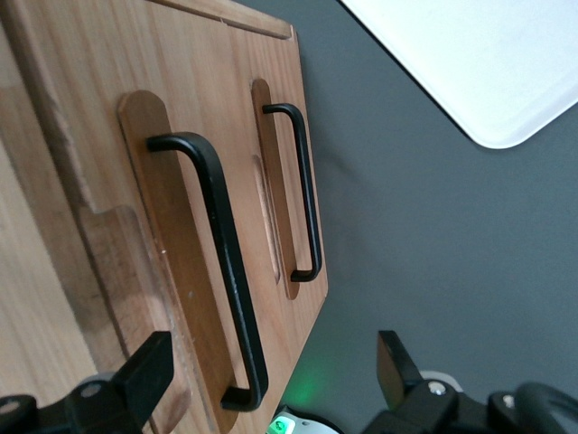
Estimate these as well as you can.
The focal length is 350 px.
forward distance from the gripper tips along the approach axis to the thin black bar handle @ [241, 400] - 4.9 centimetres
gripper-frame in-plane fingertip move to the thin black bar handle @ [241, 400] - 2.2 centimetres left, 6.5 centimetres down
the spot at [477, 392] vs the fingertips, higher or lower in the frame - lower
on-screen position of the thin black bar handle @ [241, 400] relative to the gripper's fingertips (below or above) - below
